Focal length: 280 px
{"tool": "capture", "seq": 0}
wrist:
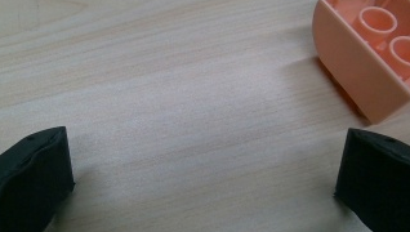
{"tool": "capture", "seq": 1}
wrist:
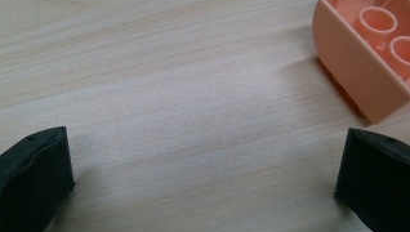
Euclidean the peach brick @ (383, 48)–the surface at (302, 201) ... 6.2 centimetres
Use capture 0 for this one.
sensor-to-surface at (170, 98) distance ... 11.3 centimetres
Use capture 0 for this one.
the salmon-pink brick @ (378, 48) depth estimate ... 10.6 centimetres
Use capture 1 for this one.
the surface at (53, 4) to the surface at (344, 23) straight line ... 12.9 centimetres
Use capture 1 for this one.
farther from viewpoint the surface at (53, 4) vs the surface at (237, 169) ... The surface at (53, 4)
